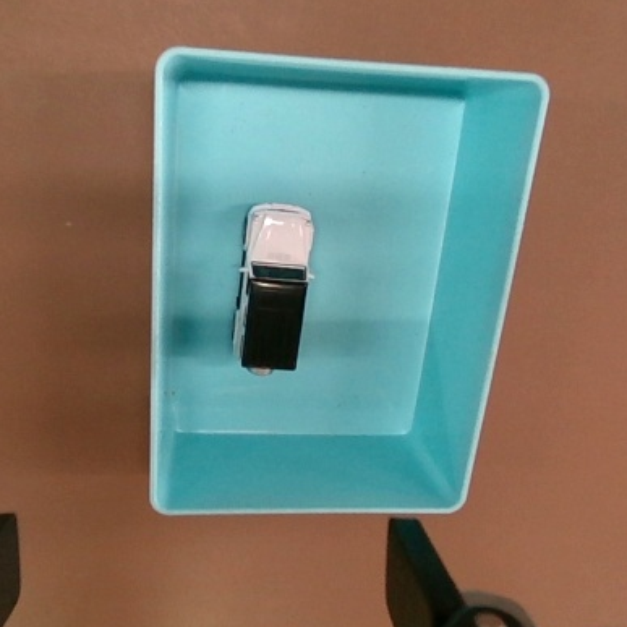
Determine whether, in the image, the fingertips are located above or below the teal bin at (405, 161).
below

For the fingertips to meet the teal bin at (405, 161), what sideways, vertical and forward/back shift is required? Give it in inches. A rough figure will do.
right: 5, up: 5, forward: 13

